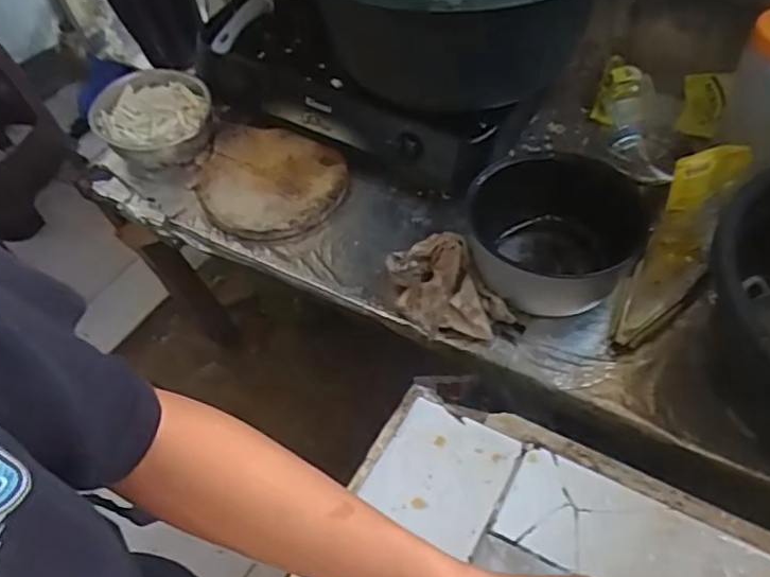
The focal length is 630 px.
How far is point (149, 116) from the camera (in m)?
1.06
